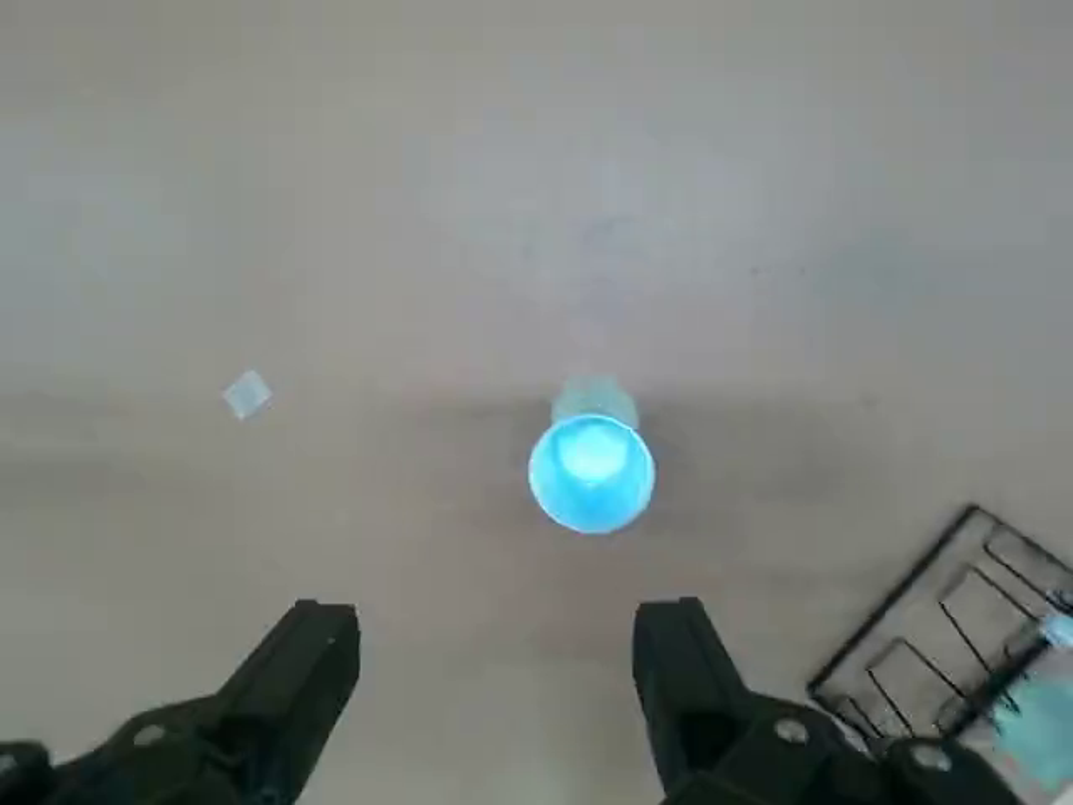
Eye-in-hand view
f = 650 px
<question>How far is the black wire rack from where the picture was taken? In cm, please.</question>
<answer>56.7</answer>
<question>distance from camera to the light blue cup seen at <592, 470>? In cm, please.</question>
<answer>48.3</answer>
